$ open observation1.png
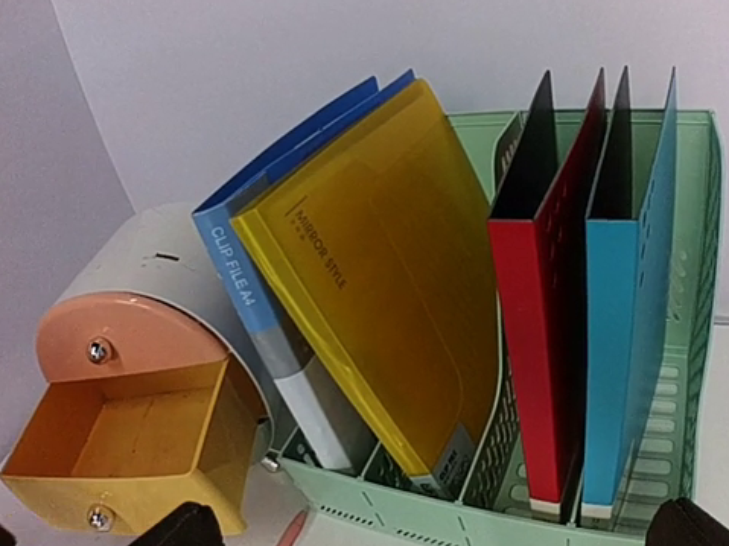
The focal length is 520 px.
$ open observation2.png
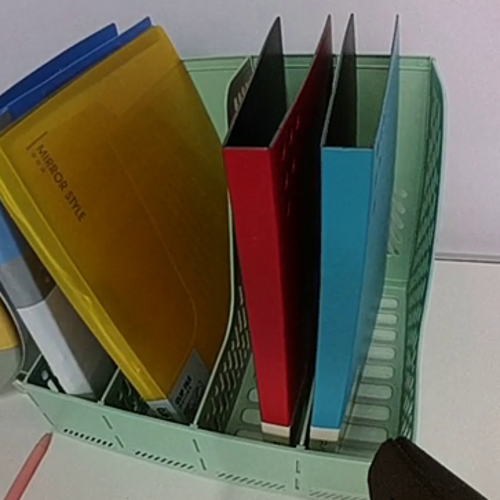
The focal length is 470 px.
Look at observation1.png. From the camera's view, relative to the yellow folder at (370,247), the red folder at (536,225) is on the right.
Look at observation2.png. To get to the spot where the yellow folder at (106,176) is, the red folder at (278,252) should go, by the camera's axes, 3.7 inches to the left, 1.8 inches up and 4.0 inches forward.
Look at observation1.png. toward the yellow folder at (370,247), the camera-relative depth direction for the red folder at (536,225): farther
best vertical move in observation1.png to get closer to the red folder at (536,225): up
